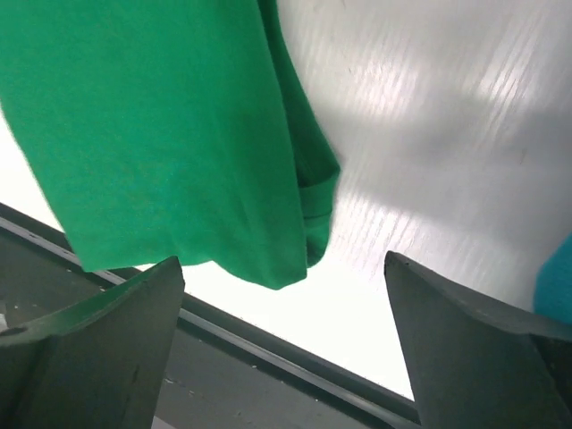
depth of point (155,197)
Give it in cm. Answer: 22.5
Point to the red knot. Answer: Red knot not found
Is there a dark metal rail in view? Answer: Yes
